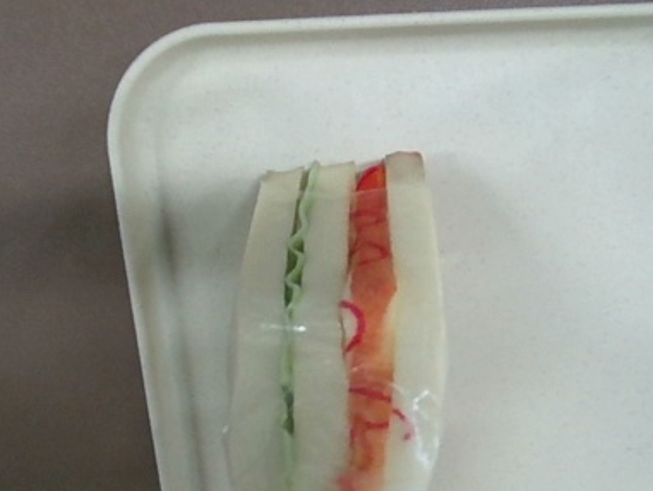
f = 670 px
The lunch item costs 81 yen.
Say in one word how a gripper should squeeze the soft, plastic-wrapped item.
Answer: Gently
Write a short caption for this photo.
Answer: Wrapped sandwich on a white tray
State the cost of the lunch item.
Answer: 81 yen
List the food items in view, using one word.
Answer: Sandwich
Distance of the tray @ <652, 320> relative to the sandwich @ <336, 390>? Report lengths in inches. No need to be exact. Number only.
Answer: 5
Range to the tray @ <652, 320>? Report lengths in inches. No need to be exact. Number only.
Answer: 8
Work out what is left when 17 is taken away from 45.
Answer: Taking 17 away from 45 leaves 28.
